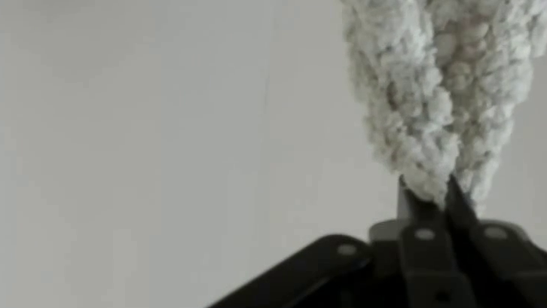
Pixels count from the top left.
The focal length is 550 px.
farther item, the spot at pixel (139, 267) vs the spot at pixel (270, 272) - the spot at pixel (139, 267)
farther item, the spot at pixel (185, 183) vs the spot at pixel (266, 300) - the spot at pixel (185, 183)
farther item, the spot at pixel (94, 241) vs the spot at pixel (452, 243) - the spot at pixel (94, 241)
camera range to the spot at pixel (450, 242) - 119 mm
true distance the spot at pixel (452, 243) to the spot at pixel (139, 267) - 456 mm
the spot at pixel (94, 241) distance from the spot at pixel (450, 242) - 442 mm
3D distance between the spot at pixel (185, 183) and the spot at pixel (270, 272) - 433 mm
